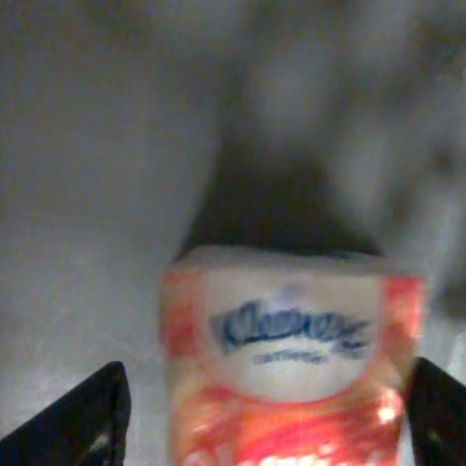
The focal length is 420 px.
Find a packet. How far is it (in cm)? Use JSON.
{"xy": [290, 328], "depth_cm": 7.4}
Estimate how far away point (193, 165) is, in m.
0.10
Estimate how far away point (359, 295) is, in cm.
7.6
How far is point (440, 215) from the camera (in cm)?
10.4
